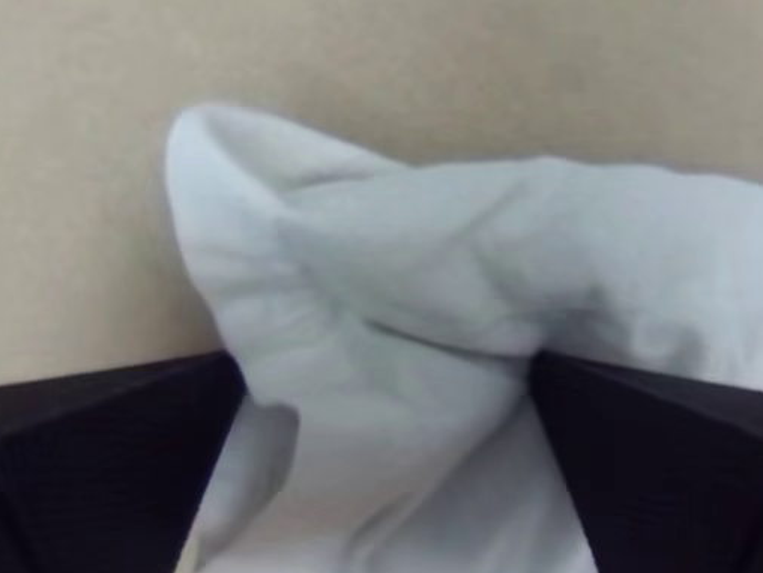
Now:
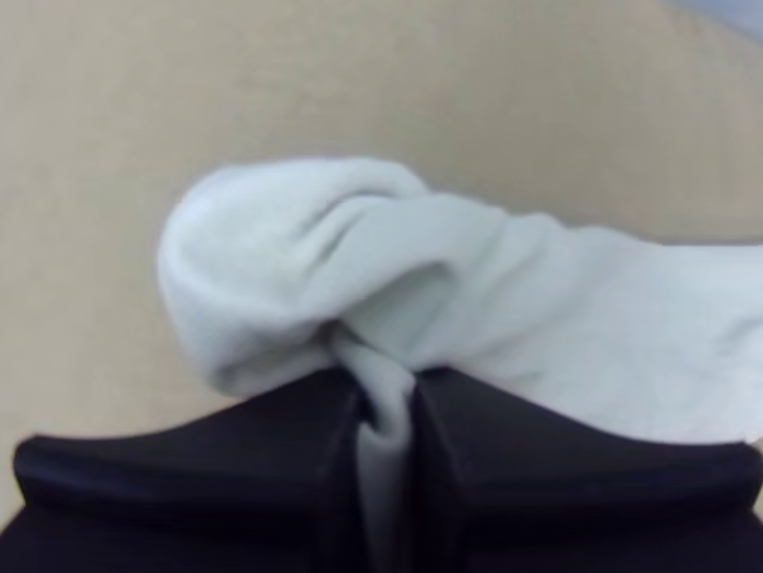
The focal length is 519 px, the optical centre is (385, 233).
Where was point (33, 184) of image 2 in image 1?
out of view
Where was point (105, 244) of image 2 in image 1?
[142, 22]
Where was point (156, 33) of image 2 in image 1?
out of view
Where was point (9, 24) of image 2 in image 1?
out of view
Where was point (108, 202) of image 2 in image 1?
out of view
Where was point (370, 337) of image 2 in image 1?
moved
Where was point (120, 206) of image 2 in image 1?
out of view
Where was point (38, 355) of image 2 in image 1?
out of view
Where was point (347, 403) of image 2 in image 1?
on the gripper
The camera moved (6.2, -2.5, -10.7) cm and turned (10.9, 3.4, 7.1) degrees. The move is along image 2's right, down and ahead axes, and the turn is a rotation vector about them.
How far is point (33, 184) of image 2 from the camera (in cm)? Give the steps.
In image 1: out of view, so can't triangulate
Depth ≈ 20.6 cm
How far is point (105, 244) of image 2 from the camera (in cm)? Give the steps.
In image 1: (142, 22)
Lens distortion: too large to triangulate
Depth ≈ 21.0 cm
